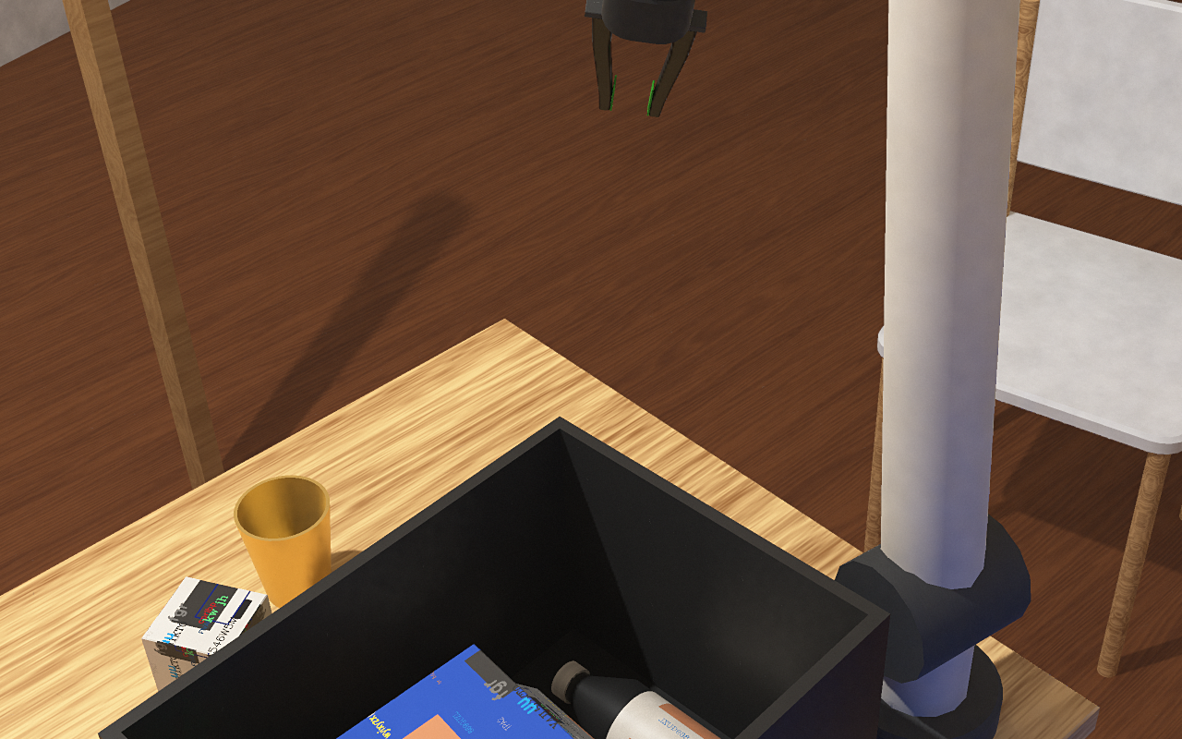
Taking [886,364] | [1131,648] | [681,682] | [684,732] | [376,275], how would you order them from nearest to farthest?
1. [886,364]
2. [684,732]
3. [681,682]
4. [1131,648]
5. [376,275]

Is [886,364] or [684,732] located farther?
[684,732]

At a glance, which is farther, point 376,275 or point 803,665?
point 376,275

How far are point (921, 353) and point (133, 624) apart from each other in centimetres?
72.0

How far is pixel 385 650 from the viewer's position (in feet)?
3.685

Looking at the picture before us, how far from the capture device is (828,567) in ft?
4.424

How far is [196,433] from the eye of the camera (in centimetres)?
254.4

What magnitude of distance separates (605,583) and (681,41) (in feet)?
1.373

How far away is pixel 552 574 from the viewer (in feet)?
4.080

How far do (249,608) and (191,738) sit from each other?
156 mm

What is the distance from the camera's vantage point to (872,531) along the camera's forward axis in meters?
2.412

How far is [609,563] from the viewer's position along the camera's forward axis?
3.969 ft

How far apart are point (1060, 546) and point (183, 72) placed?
8.157ft

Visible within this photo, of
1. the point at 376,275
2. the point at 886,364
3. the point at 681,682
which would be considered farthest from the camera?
the point at 376,275

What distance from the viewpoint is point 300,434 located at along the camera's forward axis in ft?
4.974

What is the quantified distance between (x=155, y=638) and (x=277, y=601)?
0.204m

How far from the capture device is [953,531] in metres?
1.066

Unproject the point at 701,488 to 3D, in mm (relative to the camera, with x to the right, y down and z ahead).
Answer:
(101, 108, 1434)

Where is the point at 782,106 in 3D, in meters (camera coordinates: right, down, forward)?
(0.447, -0.613, 3.671)

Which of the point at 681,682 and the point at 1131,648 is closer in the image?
the point at 681,682

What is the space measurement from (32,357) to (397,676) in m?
2.104

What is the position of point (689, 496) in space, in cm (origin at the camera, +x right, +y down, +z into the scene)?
(6.9, 8.9, 110.4)

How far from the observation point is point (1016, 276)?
2.308m
